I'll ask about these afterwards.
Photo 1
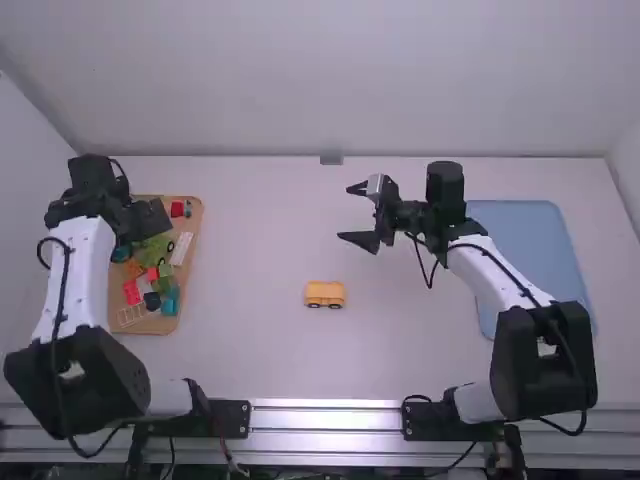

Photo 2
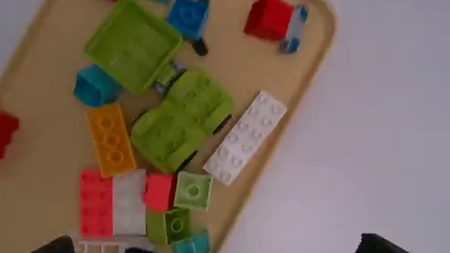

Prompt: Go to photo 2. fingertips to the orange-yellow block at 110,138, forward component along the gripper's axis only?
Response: 17.6 centimetres.

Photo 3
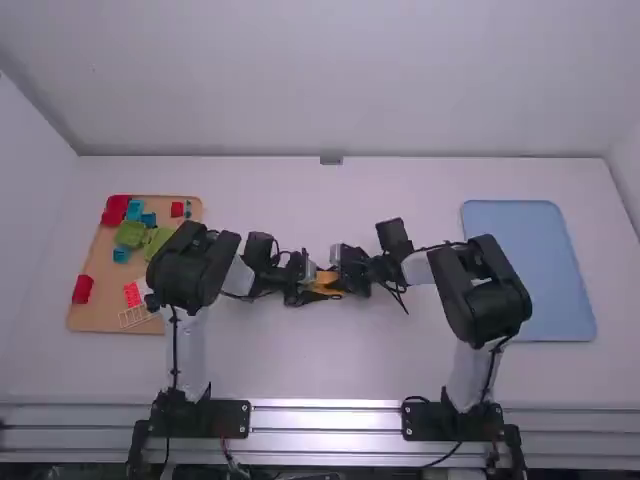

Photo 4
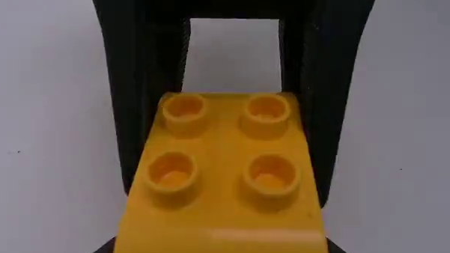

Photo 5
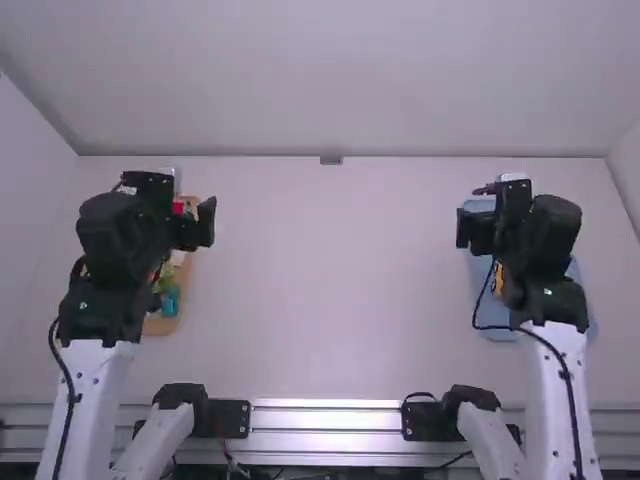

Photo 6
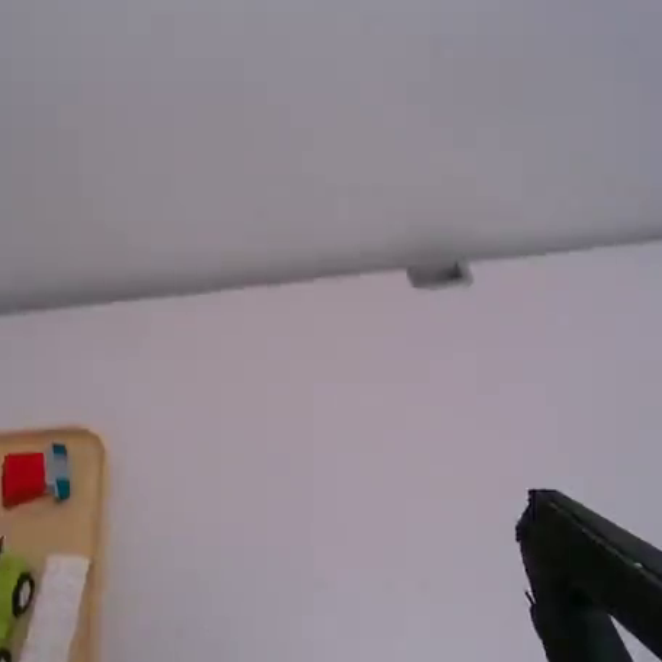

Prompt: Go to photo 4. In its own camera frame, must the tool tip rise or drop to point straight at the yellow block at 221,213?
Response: Up.

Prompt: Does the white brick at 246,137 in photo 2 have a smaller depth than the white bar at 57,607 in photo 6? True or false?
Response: True.

